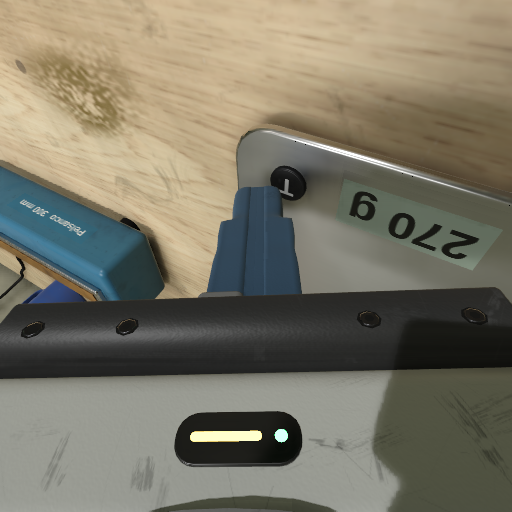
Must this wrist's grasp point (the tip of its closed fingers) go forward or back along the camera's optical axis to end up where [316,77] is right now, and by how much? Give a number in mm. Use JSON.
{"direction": "back", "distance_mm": 22}

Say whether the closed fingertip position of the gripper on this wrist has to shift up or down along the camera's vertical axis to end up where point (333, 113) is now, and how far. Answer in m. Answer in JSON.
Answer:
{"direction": "up", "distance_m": 0.037}

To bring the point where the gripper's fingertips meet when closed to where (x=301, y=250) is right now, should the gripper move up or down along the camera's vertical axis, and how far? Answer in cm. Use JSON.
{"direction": "down", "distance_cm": 2.0}

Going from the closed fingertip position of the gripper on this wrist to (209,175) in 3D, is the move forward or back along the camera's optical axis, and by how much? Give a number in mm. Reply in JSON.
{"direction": "forward", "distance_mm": 54}

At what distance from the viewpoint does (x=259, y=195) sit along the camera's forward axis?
0.149 metres

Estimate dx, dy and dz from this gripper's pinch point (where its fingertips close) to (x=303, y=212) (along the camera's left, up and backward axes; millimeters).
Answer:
(-22, -2, -9)

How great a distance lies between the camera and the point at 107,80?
0.673 feet

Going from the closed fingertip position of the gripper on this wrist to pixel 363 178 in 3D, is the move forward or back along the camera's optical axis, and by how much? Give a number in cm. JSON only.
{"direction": "back", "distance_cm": 2.2}

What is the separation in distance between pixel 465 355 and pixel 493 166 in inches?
3.86

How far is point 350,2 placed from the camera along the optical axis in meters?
0.117

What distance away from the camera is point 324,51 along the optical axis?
5.20 inches

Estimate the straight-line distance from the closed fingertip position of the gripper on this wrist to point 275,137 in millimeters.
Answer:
31

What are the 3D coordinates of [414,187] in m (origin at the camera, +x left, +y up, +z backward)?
(-0.060, 0.026, -0.131)

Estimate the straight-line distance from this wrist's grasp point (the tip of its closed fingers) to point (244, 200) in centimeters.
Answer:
1.9

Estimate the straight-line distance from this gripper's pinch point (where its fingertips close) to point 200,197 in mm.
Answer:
86

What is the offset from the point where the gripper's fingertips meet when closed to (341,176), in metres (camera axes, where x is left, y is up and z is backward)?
(-0.034, 0.010, 0.017)

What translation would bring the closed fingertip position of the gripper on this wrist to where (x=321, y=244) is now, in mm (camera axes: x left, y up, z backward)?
(-32, -17, -18)

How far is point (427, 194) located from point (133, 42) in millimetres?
159

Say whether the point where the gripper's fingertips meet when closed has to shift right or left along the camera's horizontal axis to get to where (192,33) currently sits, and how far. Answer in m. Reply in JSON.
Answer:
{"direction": "left", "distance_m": 0.030}

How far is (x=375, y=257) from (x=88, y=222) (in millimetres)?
253
